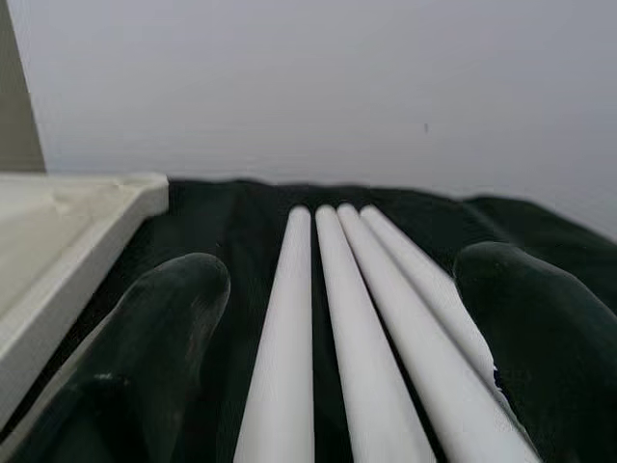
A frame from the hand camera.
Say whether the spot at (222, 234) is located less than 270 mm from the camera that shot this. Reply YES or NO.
NO
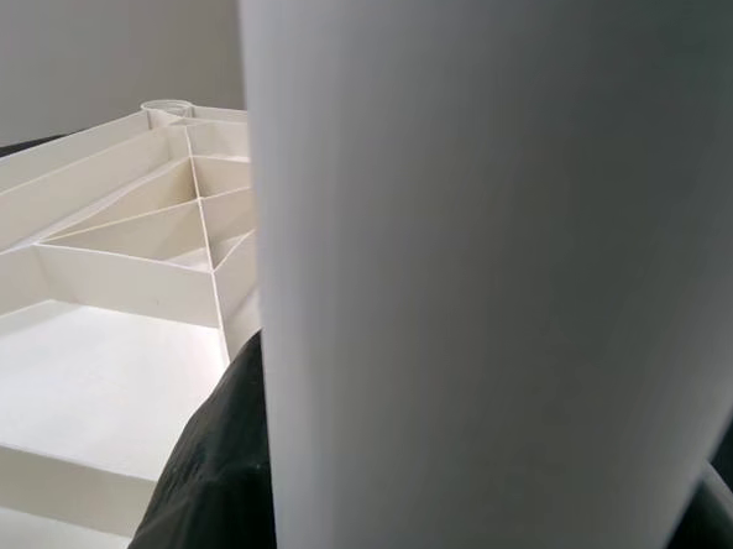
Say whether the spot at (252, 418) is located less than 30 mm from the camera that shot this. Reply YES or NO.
NO
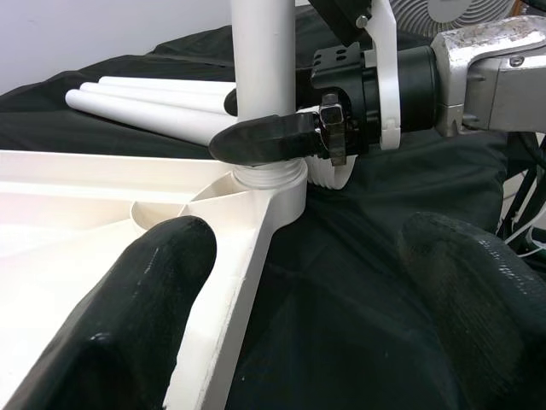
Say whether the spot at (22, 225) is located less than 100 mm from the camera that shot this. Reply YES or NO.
NO
